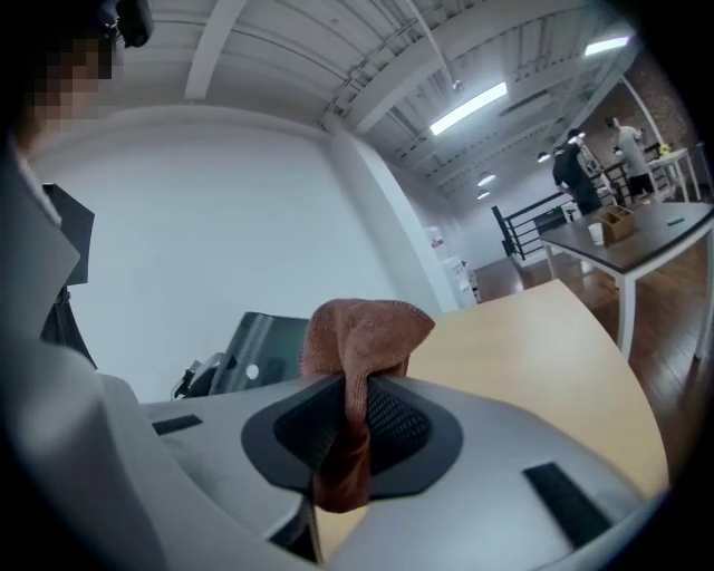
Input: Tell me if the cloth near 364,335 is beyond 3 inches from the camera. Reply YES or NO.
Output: YES
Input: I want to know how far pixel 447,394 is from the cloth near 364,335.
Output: 2.2 inches
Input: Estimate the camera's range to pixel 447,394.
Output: 2.6 inches
